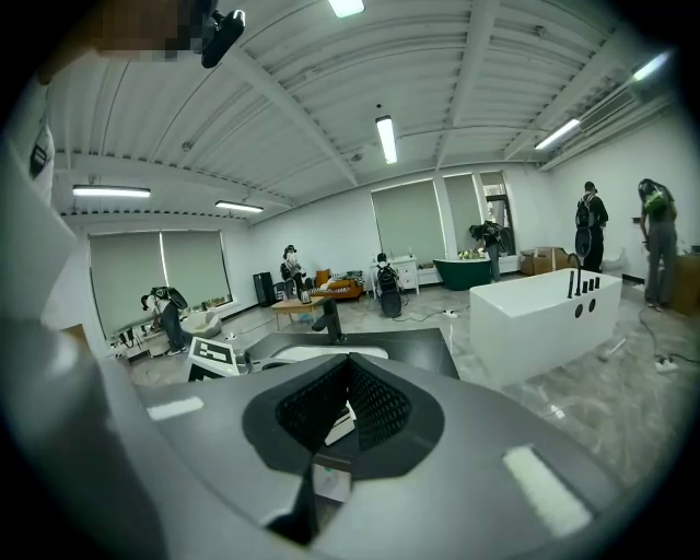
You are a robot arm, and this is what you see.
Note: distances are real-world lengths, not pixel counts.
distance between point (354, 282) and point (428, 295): 1.6 m
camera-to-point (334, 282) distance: 3.9 m
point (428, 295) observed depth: 3.2 m
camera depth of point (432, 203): 3.6 m
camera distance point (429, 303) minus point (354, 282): -0.9 m
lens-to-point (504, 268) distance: 3.1 m
